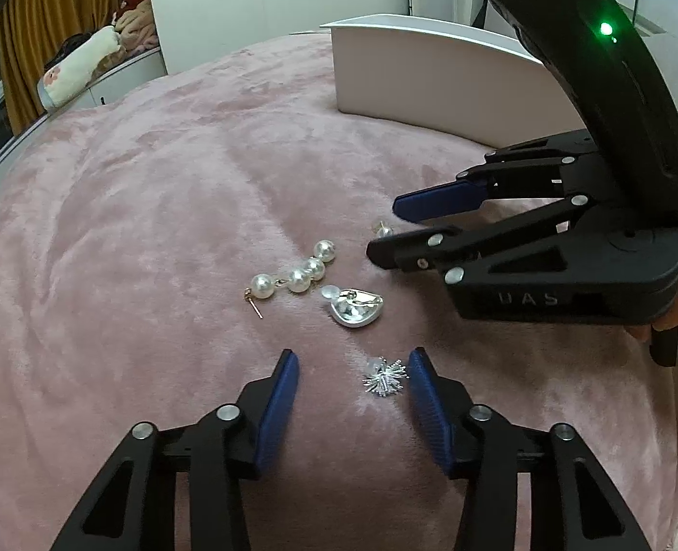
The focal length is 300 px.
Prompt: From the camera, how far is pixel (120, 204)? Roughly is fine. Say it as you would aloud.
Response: six inches

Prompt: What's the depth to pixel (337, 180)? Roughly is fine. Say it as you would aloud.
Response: seven inches

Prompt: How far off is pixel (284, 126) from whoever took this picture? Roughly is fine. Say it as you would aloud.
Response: nine inches

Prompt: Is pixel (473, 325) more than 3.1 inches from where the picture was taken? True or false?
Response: true

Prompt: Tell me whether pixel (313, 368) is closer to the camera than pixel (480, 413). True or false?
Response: false

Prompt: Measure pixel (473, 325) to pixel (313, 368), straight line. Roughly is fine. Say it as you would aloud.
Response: three inches

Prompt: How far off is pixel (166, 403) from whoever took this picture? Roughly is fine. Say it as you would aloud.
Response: four inches

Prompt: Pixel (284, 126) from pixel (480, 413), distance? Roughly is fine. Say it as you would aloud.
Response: ten inches

